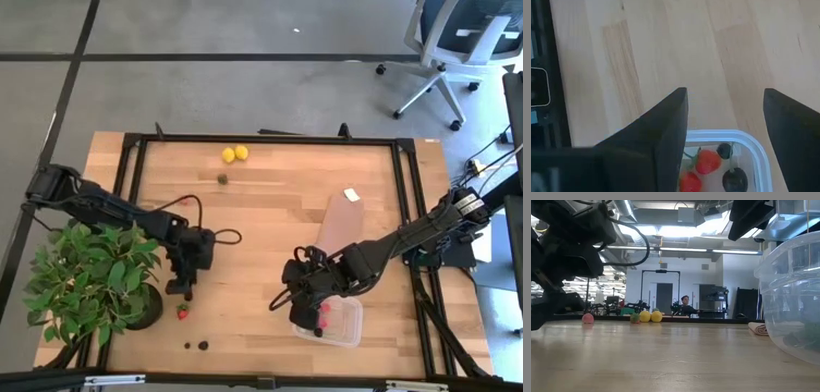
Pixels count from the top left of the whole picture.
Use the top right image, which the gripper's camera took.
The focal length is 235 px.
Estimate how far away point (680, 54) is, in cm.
25.6
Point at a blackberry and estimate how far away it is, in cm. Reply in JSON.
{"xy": [733, 179], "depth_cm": 21.6}
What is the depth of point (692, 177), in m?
0.232
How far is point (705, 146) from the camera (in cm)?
23.7
